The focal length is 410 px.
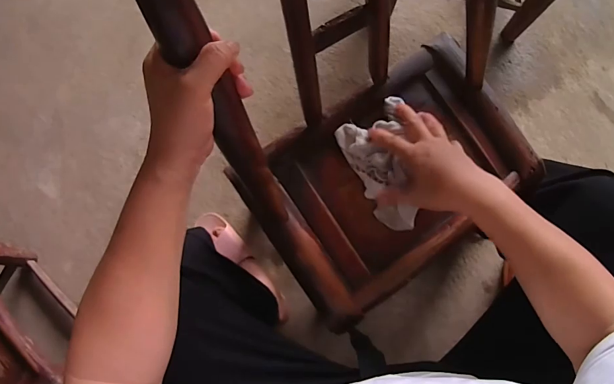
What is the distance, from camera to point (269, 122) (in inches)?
33.53

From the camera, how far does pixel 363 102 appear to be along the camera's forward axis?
521 mm

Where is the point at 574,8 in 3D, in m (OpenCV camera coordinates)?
(0.801, -0.541, 0.932)

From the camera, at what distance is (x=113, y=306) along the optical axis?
270mm

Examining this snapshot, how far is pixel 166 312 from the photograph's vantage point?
1.003 ft

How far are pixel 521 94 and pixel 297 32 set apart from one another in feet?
2.348

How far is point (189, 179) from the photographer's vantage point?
312 mm

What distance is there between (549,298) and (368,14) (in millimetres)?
338

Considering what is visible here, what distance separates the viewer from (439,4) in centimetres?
86.5

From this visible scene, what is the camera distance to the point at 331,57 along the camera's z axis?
84.9cm

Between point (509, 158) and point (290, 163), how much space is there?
0.300 meters

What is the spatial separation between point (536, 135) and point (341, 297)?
0.668 m

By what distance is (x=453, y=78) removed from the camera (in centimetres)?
51.7

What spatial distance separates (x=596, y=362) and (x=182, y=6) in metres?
0.405

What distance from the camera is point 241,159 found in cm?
37.0

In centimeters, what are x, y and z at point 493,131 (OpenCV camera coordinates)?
(25.6, -8.1, 51.1)

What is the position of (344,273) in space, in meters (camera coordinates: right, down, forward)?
(0.046, 0.099, 0.491)
